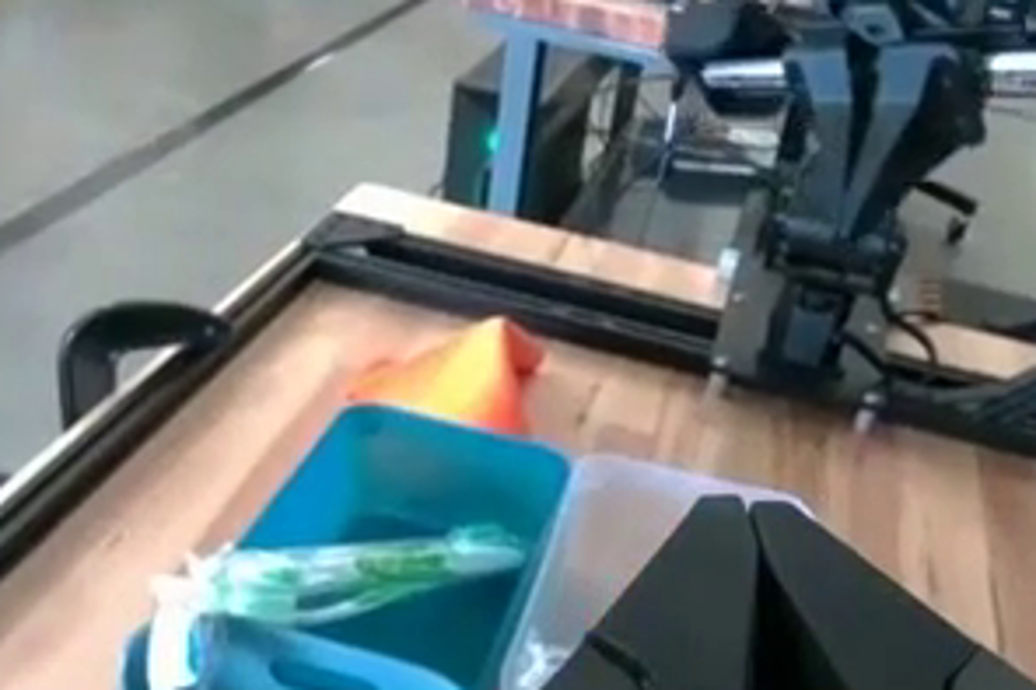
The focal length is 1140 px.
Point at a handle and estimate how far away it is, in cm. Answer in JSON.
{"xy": [131, 327], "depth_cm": 68.5}
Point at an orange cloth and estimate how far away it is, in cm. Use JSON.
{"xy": [460, 383], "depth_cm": 65.6}
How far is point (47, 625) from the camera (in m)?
0.53
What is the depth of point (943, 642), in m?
0.07
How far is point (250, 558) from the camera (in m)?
0.47
